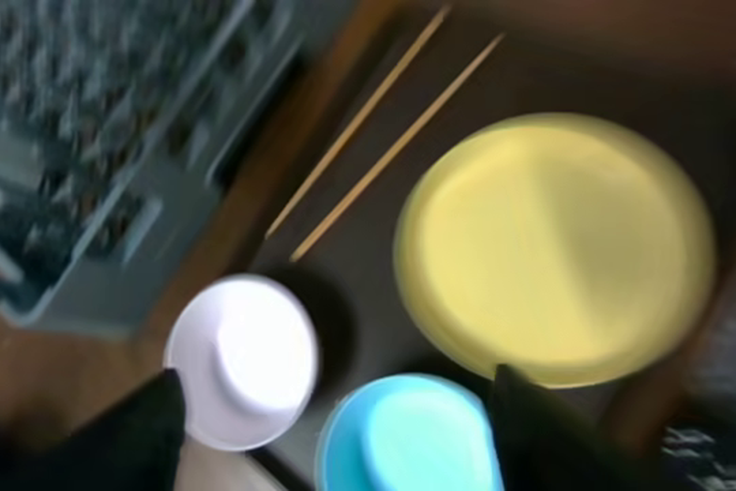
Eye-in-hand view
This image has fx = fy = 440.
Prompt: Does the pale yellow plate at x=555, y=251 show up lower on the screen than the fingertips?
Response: nope

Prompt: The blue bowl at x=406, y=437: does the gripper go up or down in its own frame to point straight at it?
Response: down

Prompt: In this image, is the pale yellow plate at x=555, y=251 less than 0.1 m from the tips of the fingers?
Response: nope

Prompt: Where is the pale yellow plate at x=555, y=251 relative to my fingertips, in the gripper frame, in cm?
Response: right 16 cm, down 6 cm and forward 21 cm

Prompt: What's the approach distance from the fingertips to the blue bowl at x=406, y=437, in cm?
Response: 15 cm

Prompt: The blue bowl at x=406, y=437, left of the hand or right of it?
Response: right

